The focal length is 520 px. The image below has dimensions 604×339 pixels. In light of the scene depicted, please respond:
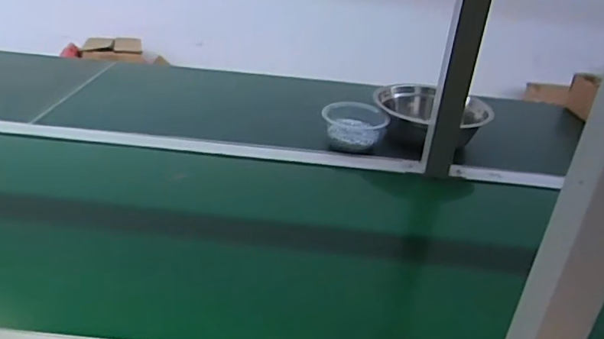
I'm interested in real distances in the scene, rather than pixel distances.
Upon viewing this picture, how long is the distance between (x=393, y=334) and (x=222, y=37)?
1.749 m

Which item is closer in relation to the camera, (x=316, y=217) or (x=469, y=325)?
(x=469, y=325)

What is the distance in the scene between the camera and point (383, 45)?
1.860m

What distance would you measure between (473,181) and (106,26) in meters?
2.188

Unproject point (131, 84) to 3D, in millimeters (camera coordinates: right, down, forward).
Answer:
(-391, -196, 1187)

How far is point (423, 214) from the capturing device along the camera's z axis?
858 mm

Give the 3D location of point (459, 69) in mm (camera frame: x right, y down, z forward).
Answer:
(228, -145, 748)

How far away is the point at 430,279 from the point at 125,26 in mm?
2114

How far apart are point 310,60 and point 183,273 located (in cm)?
124.5

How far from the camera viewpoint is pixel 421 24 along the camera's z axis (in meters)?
1.718

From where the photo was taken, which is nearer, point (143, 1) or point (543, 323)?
point (543, 323)

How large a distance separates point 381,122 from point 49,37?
2.187 m

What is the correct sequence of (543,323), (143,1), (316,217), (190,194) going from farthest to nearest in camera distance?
1. (143,1)
2. (190,194)
3. (316,217)
4. (543,323)

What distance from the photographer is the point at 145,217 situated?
1145 mm

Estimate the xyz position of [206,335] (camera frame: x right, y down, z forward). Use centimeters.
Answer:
(-21.0, 36.4, 113.0)

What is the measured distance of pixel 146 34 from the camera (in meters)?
2.450

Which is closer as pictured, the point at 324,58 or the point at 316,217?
the point at 316,217

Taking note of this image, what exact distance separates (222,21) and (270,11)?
0.834ft

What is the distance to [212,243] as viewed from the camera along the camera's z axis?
110.8 cm

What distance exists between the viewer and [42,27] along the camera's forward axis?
2.481 metres

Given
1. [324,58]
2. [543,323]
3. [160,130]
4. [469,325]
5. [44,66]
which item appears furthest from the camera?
[324,58]

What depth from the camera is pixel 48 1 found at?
8.077 ft

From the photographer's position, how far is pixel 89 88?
1.162m
